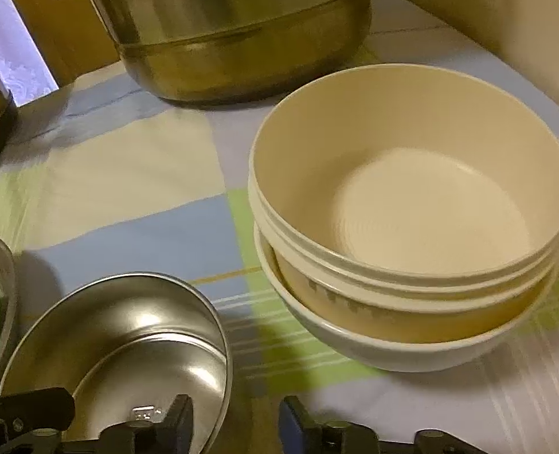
How distant is the spot at pixel column 302, row 99 from the spot at pixel column 37, row 57, in cm?
=> 51.1 cm
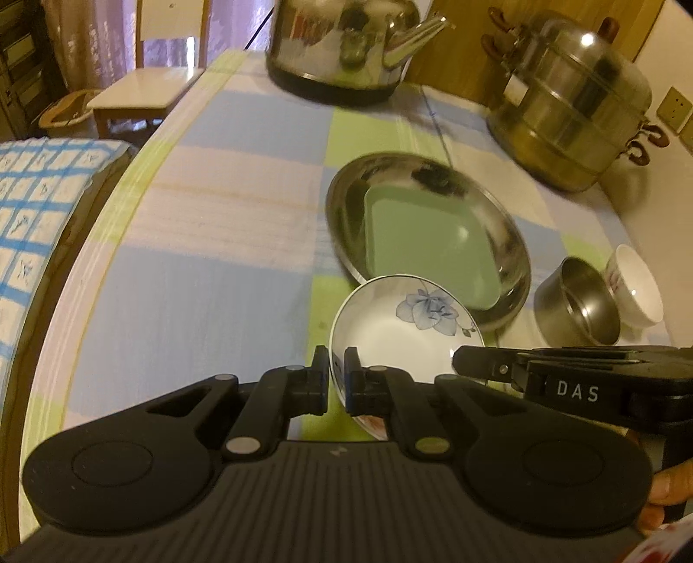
How distant is the spot at pixel column 168, row 144 from the spot at pixel column 503, row 186, in cm?
=> 44.7 cm
